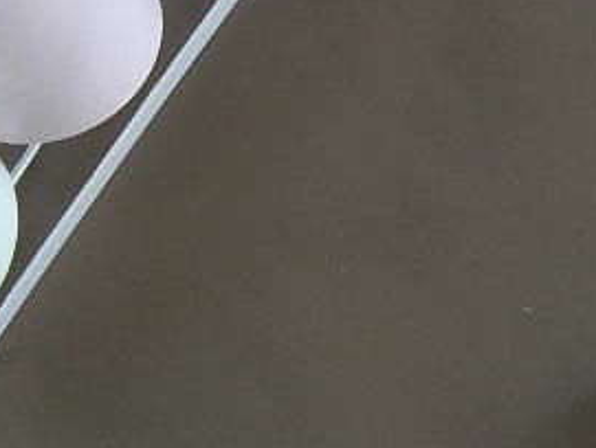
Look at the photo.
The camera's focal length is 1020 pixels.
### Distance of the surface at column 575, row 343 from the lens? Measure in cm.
37.5

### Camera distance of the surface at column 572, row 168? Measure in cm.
38.3

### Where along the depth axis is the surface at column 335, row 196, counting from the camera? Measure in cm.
39.1

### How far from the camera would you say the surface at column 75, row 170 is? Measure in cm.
40.1

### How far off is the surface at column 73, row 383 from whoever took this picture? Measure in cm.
39.2

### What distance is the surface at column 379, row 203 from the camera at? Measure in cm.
38.9

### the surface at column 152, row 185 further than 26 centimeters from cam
yes

